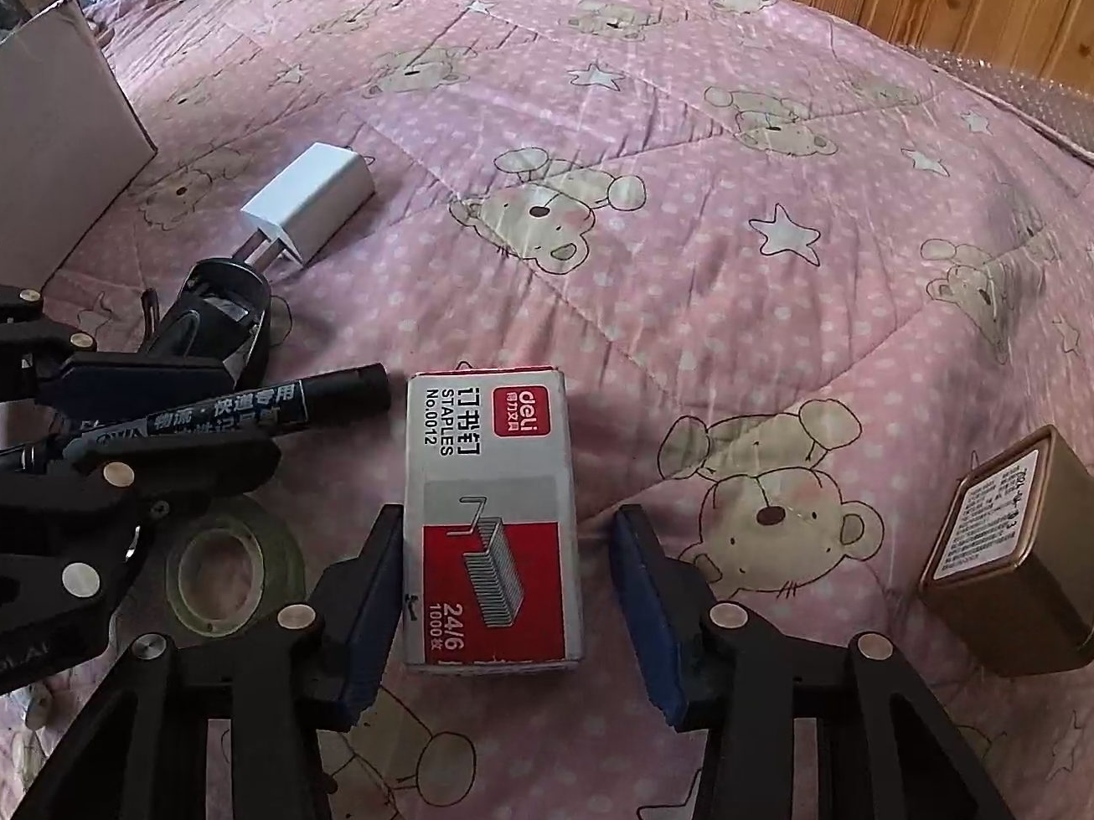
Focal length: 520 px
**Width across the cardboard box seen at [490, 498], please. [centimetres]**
3.7 cm

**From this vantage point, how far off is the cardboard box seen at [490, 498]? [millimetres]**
110 mm

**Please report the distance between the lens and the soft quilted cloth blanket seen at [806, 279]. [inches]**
6.0 in

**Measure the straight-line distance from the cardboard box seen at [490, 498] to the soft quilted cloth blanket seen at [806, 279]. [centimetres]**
12.9 cm

